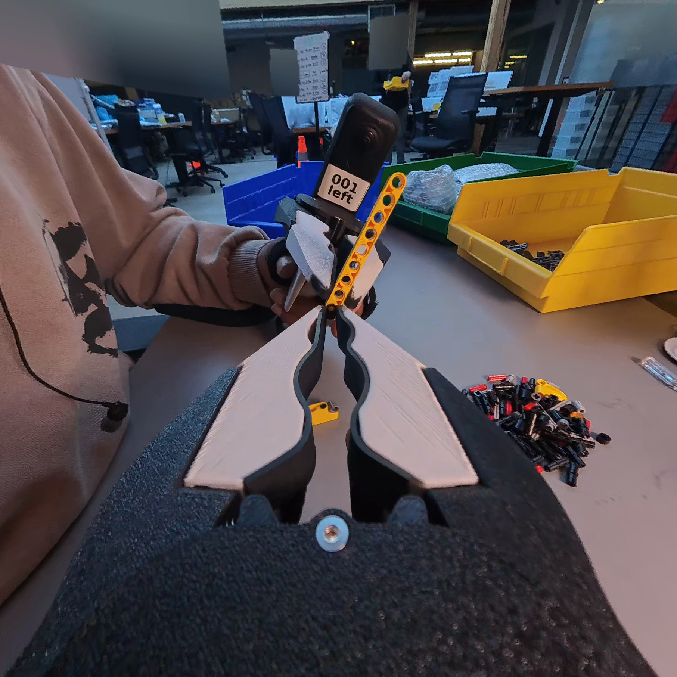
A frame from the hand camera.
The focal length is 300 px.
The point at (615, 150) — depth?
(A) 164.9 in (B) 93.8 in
(A)
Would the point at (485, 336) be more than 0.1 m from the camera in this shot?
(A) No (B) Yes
(B)
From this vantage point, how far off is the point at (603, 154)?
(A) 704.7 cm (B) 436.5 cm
(B)
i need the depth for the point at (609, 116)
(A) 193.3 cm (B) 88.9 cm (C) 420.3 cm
(C)
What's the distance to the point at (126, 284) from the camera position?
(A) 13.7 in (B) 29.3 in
(A)
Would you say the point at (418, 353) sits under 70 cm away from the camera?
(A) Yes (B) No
(A)
